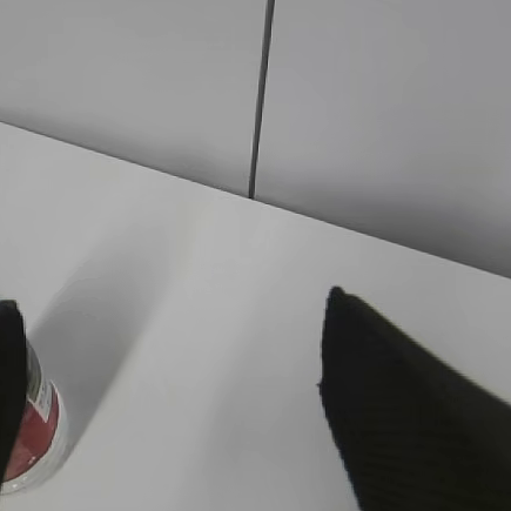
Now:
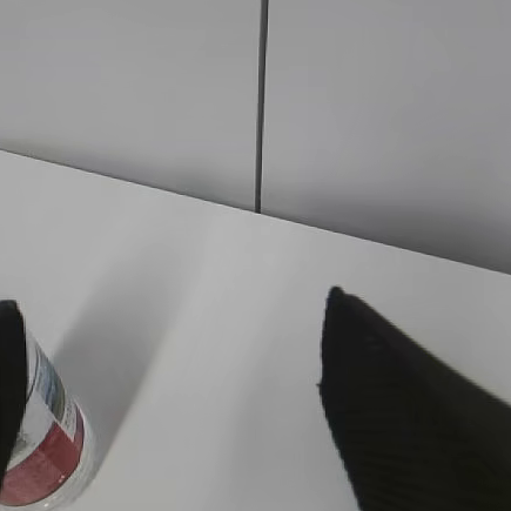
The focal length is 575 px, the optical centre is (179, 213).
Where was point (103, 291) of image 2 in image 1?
[88, 270]
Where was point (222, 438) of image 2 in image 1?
[202, 427]
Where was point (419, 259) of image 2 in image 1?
[413, 255]
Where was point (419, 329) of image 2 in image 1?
[409, 327]
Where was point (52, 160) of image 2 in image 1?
[42, 132]
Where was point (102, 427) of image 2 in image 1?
[78, 408]
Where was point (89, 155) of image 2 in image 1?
[81, 129]
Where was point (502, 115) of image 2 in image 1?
[510, 112]
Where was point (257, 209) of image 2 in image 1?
[251, 195]
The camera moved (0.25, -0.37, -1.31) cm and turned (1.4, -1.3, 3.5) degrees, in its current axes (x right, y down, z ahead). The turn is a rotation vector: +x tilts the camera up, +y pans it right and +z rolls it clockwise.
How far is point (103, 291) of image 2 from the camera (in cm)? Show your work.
In image 1: (88, 270)
Lens distortion: small
Corrected for the turn = (88, 270) rotated by (-1.4, 1.3, -3.5) degrees = (105, 289)
Disparity in x = 105 - 103 = 2 px, too small to triangulate
Depth by eye ~ 41.2 cm
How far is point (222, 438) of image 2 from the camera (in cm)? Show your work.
In image 1: (202, 427)
Lens distortion: small
Corrected for the turn = (202, 427) rotated by (-1.4, 1.3, -3.5) degrees = (229, 441)
Disparity in x = 229 - 222 = 7 px, too small to triangulate
Depth by eye ~ 33.9 cm
